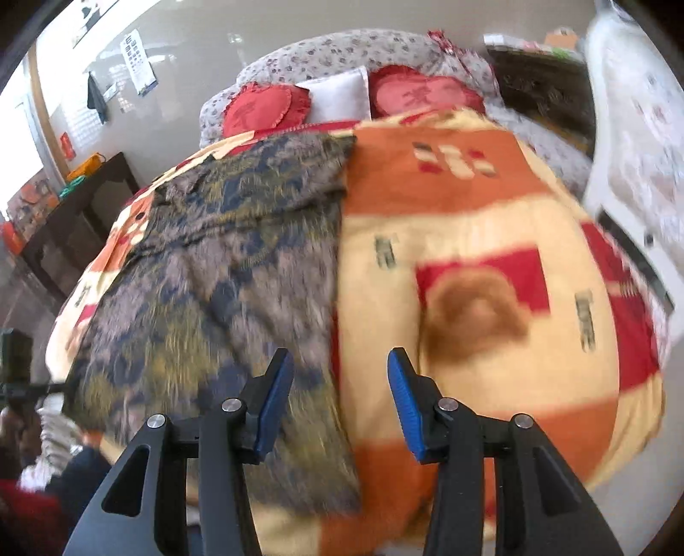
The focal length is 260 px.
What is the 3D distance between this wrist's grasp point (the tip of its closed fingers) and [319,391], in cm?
5.9

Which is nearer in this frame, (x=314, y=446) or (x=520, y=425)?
(x=520, y=425)

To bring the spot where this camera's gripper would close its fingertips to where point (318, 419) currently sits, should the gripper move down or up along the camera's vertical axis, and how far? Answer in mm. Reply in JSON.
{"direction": "down", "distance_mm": 52}

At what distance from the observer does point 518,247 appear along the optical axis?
0.249m

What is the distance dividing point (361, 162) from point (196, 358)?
0.340 metres

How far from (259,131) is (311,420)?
72.7 cm

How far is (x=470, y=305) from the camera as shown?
9.19 inches

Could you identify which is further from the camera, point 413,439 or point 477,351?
point 477,351

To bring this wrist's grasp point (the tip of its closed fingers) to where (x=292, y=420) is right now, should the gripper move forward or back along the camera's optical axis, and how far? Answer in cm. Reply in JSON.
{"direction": "forward", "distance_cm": 3.2}

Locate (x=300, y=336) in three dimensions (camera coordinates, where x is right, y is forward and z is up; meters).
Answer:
(-0.034, 0.210, -0.040)

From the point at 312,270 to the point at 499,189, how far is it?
285mm

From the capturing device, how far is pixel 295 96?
0.707 metres

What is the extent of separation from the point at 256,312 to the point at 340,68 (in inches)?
40.50

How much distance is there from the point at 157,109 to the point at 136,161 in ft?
1.519

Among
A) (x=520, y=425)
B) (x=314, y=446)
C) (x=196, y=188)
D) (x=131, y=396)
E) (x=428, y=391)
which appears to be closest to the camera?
(x=520, y=425)

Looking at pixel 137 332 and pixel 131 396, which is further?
pixel 137 332

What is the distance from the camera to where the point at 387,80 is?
761mm

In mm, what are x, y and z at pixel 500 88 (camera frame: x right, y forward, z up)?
(707, 761, 886)

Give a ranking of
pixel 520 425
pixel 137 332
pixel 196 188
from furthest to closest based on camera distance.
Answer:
pixel 196 188 → pixel 137 332 → pixel 520 425

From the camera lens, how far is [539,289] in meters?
0.213

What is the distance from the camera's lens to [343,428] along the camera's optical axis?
0.533 feet

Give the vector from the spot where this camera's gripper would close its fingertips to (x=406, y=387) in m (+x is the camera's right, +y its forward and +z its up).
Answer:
(0.022, -0.042, 0.001)

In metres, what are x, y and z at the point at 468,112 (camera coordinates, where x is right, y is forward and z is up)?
(0.287, 0.453, 0.398)

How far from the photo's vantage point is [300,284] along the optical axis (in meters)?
0.253

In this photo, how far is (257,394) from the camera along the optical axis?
8.2 cm

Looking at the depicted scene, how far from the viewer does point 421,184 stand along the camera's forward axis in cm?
33.5

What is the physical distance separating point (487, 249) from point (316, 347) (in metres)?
0.217
